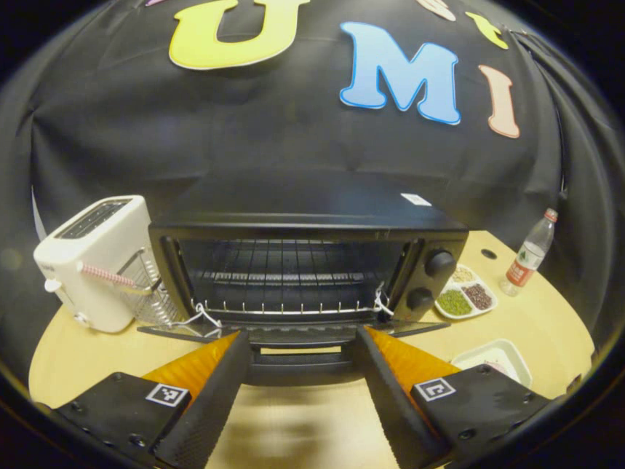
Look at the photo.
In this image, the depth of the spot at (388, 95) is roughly 428 millimeters.
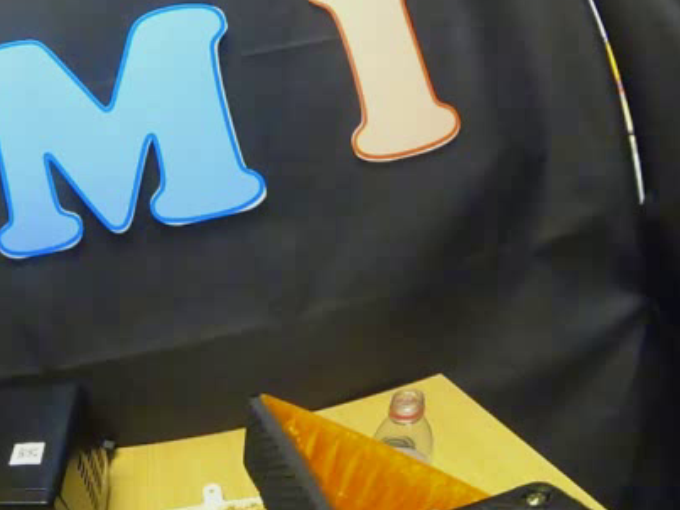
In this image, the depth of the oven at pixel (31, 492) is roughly 348 millimeters.
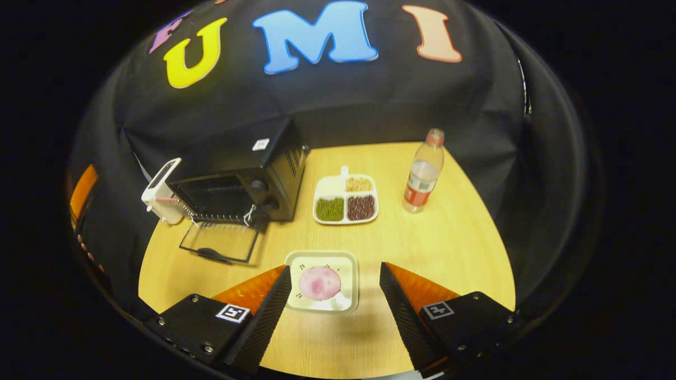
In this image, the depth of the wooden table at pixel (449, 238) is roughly 321 millimeters.
